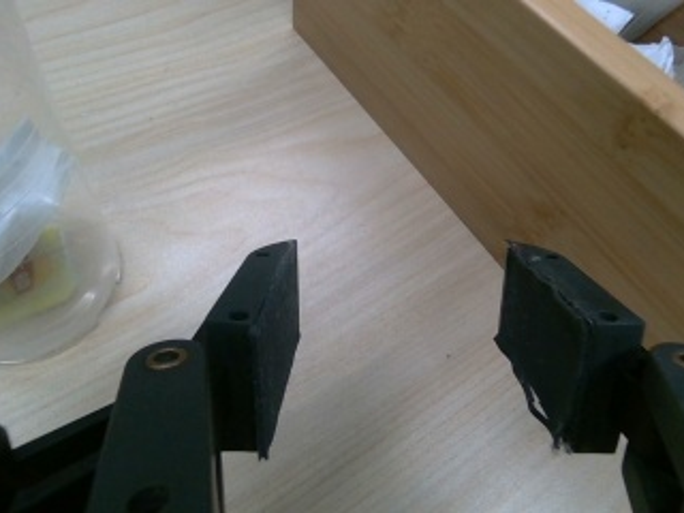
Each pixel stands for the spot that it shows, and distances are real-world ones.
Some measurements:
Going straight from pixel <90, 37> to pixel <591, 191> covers 19.9 cm.
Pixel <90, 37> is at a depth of 19.5 cm.
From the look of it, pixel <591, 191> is 11.4 cm from the camera.
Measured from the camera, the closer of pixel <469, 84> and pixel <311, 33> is pixel <469, 84>.
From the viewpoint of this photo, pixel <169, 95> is 18.3 cm away.
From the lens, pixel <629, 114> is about 9.7 cm away.
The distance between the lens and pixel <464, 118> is 14.1 cm.
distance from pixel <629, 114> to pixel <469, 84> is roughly 4.8 cm
